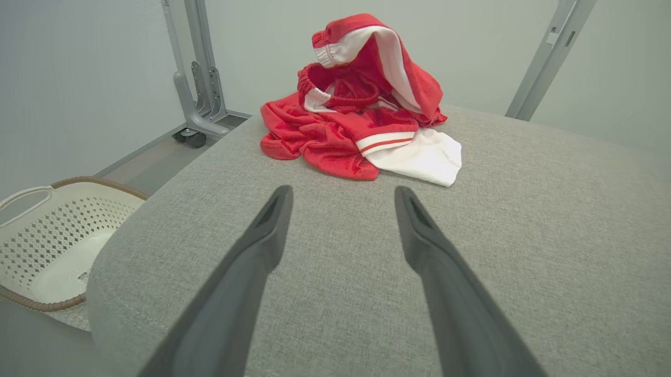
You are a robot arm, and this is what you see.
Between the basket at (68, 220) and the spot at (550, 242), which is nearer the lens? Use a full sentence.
Comparing the spot at (550, 242) with the basket at (68, 220), the nearer to the camera is the spot at (550, 242).
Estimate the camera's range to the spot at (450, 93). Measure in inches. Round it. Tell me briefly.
The camera depth at the spot at (450, 93) is 29 in.
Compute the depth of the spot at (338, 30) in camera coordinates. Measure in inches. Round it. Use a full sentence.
The distance from the camera to the spot at (338, 30) is 10 in.
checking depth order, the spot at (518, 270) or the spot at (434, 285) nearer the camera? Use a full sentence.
The spot at (518, 270) and the spot at (434, 285) differ in depth, and the closer of them is the spot at (434, 285).
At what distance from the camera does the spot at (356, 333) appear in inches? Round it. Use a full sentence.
The distance from the camera to the spot at (356, 333) comes out to 7 in.
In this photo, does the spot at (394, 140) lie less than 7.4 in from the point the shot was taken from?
No
